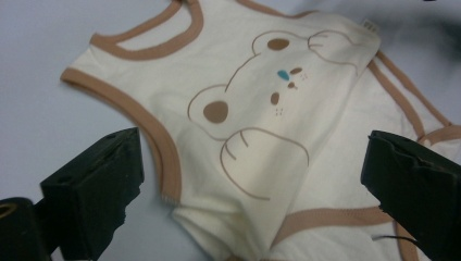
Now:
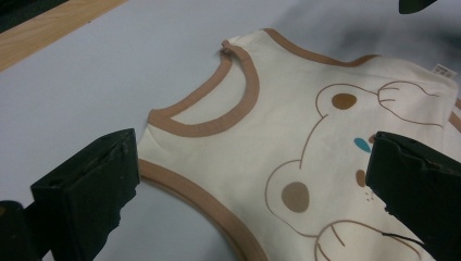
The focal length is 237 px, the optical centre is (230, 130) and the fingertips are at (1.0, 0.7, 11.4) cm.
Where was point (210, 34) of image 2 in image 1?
out of view
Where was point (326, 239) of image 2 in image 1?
[233, 141]
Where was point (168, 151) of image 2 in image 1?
[106, 67]
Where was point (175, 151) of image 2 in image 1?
[112, 69]
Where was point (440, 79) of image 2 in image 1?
[367, 33]
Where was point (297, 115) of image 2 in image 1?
[232, 52]
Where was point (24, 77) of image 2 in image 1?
out of view
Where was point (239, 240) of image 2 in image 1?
[157, 138]
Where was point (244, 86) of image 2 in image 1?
[188, 25]
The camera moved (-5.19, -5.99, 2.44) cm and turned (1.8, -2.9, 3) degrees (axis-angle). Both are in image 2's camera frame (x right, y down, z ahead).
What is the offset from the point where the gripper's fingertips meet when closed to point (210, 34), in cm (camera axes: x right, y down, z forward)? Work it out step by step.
Same point in image 1: out of view, so can't triangulate
Estimated depth ≈ 27.7 cm
Right of the camera ≈ -2.4 cm
Down from the camera ≈ -11.4 cm
From the fingertips = (right, down, depth) − fingertips = (-2.4, -11.4, 27.7) − (1.0, 0.7, 11.4) = (-3.4, -12.1, 16.3) cm
Would the fingertips close on that exact spot? no
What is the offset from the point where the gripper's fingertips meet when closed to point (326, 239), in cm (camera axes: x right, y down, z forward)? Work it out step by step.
Same point in image 1: (233, 141)
Lens distortion: small
Corrected for the turn = (233, 141) rotated by (-1.8, 2.9, -3) degrees = (246, 148)
Parallax in y = 148 − 239 = -91 px
Pixels from centre = 148 − 130 = 18 px
Depth = (focal length × move down − pixels from centre × move ahead) ÷ parallax = (237 × (-5.99) − 18 × 2.44) ÷ (-91) = (-1419.63 − 43.92) ÷ (-91) = -1463.55 ÷ (-91) = 16.1 cm
Right of the camera = (x − centre x) × depth ÷ focal length = (326 − 230) × 16.1 ÷ 237 = 6.5 cm
Down from the camera = (y − centre y) × depth ÷ focal length = (239 − 130) × 16.1 ÷ 237 = 7.4 cm
From the fingertips = (right, down, depth) − fingertips = (6.5, 7.4, 16.1) − (1.0, 0.7, 11.4) = (5.5, 6.7, 4.7) cm
Would the fingertips close on that exact spot? no
